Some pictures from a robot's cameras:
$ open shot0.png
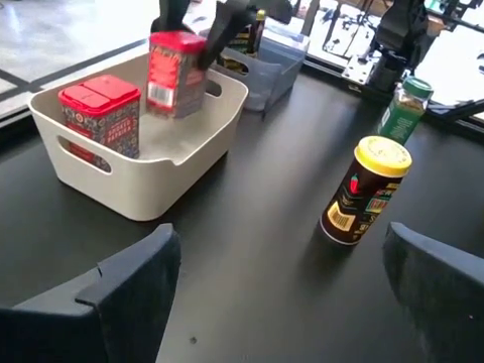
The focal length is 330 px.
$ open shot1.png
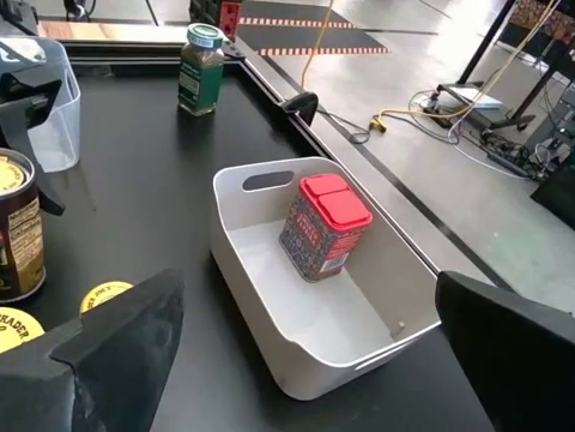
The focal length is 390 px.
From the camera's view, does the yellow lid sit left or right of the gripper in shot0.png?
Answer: Right.
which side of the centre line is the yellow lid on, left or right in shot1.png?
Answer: Left.
